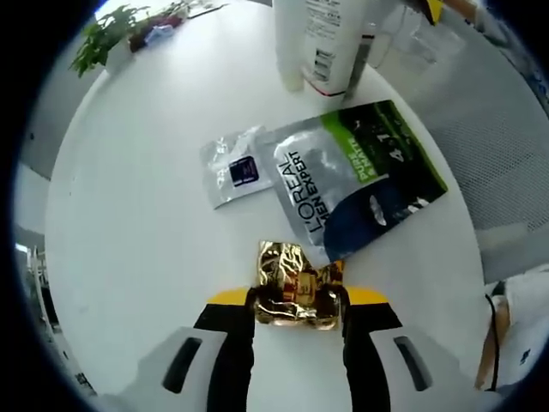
depth of point (216,99) (cm):
16
camera-to-point (313,281) distance (cm):
12
point (267,359) depth (from camera) (cm):
11
range to point (311,282) (cm):
12
